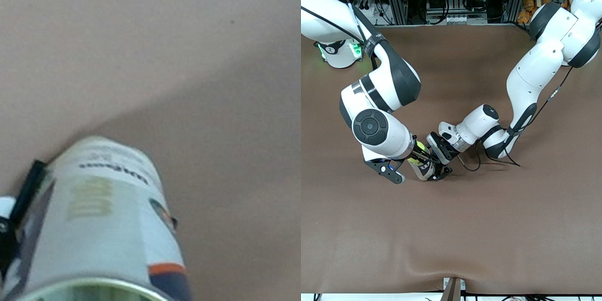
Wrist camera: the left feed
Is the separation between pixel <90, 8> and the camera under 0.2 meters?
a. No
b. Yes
a.
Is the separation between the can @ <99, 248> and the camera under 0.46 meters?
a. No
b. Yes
b.
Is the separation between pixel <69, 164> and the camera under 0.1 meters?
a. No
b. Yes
a.
